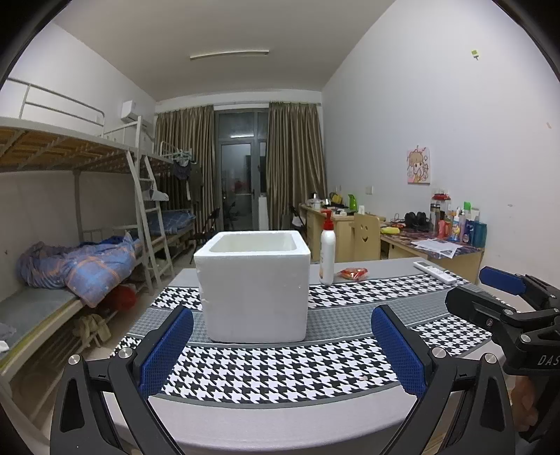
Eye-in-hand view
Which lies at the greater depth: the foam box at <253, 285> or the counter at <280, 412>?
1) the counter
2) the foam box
2

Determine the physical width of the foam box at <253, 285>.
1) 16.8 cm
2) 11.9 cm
1

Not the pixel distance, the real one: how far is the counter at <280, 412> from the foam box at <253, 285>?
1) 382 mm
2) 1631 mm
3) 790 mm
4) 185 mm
4

